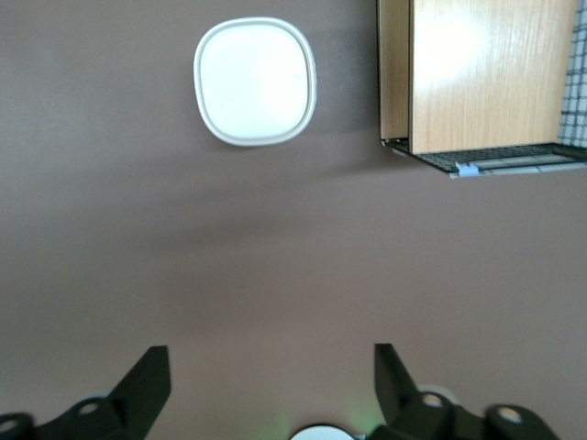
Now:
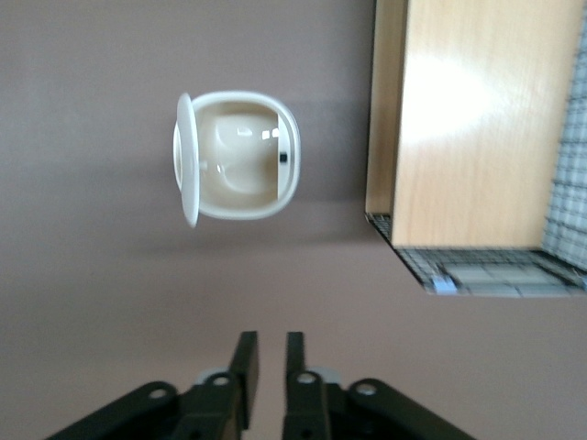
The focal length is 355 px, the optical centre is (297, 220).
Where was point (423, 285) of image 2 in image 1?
[447, 173]
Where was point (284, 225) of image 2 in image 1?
[303, 159]
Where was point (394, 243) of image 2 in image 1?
[414, 151]
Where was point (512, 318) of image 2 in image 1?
[530, 232]
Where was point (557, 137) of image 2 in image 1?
[570, 25]
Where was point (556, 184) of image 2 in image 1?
[570, 74]
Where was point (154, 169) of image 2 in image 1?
[173, 116]
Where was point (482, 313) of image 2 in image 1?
[501, 229]
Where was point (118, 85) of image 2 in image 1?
[129, 35]
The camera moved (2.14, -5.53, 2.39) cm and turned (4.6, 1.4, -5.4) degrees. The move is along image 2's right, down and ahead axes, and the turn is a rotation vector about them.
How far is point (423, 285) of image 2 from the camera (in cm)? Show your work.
In image 1: (447, 173)
Lens distortion: small
Corrected for the turn = (447, 173) rotated by (-4.6, -1.4, 5.4) degrees = (438, 216)
Parallax in y = 216 - 285 = -69 px
Pixels from centre = 216 - 220 = -4 px
Depth = (focal length * move down - pixels from centre * move ahead) / parallax = (355 * (-5.53) - (-4) * 2.39) / (-69) = (-1963.15 - (-9.56)) / (-69) = -1953.59 / (-69) = 28.3 cm
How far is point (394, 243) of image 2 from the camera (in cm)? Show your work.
In image 1: (414, 151)
Lens distortion: small
Corrected for the turn = (414, 151) rotated by (-4.6, -1.4, 5.4) degrees = (408, 191)
Parallax in y = 191 - 243 = -52 px
Pixels from centre = 191 - 220 = -29 px
Depth = (focal length * move down - pixels from centre * move ahead) / parallax = (355 * (-5.53) - (-29) * 2.39) / (-52) = (-1963.15 - (-69.31)) / (-52) = -1893.84 / (-52) = 36.4 cm
